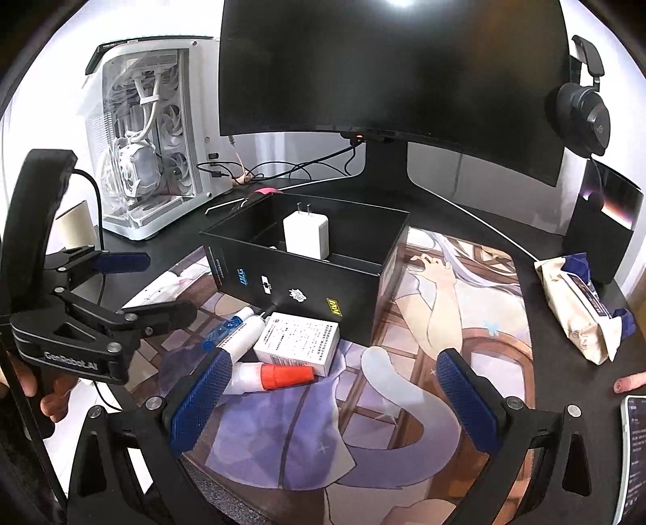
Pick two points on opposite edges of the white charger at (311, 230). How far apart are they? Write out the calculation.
Real size ≈ 5.0 cm
Opposite edges: (284, 232), (328, 230)
Apparent size = √((328 − 284)² + (232 − 230)²) = 44 px
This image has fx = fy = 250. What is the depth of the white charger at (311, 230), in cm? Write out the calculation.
Depth = focal length × real size / apparent size = 250 × 5.0 / 44 = 28.4 cm
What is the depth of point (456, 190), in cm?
46.8
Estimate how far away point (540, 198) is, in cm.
39.3
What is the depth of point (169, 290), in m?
0.256
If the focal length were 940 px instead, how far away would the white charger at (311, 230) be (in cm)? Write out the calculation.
Depth = focal length × real size / apparent size = 940 × 5.0 / 44 = 106.8 cm
